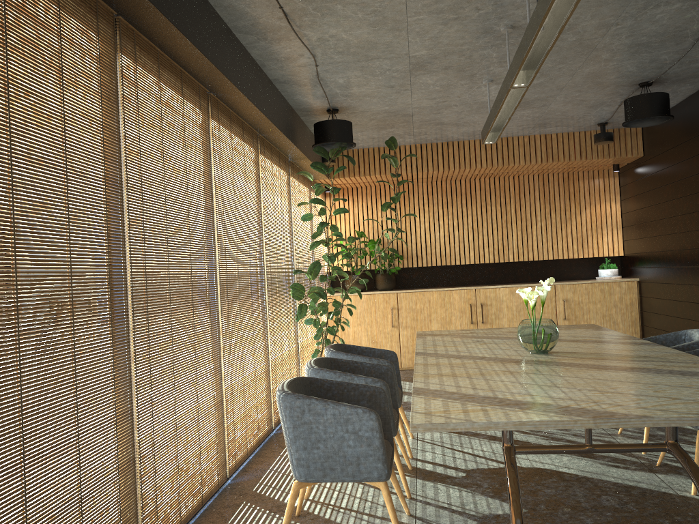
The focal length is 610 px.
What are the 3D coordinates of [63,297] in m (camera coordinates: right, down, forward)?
(-1.27, 0.16, 2.69)

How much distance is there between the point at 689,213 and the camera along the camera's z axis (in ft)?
24.4

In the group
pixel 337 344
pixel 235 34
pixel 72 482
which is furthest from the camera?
pixel 337 344

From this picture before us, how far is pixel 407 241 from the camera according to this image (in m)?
10.3

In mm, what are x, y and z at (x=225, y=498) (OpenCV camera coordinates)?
(-899, 1716, 4393)

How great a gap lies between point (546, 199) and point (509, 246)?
3.23 feet

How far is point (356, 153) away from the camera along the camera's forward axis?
9290 mm

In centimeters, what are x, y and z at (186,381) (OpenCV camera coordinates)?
(-108, 79, 401)

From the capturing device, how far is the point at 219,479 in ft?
14.8

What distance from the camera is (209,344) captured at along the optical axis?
176 inches

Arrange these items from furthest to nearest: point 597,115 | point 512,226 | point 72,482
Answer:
point 512,226 → point 597,115 → point 72,482

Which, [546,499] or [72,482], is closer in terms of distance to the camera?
[72,482]

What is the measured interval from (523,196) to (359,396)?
7.06 meters

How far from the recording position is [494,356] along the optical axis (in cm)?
436

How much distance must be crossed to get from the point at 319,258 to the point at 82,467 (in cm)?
687

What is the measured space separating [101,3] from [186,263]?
1681mm

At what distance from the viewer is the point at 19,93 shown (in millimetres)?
2469

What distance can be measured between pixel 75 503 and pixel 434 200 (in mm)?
8303

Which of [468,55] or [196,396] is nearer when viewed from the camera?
[196,396]

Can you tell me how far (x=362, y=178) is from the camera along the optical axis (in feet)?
31.0

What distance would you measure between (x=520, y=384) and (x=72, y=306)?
7.53ft

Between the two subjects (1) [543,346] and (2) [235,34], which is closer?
(1) [543,346]

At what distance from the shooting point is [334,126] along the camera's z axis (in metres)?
6.82
